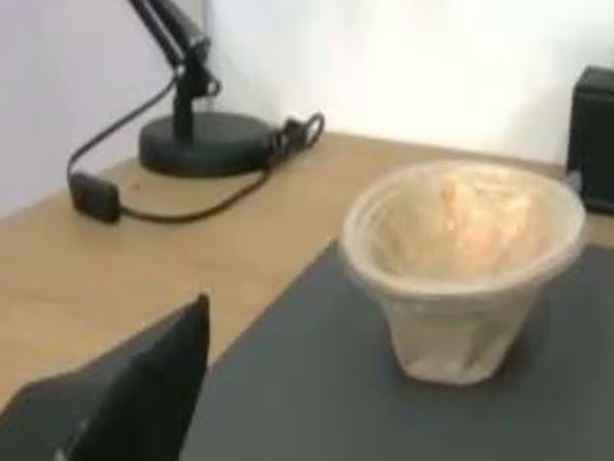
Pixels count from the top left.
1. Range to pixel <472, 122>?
36.0 inches
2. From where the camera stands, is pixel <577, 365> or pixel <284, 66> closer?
pixel <577, 365>
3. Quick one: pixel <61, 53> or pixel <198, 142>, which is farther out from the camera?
pixel <61, 53>
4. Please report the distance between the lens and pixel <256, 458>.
16.0 inches
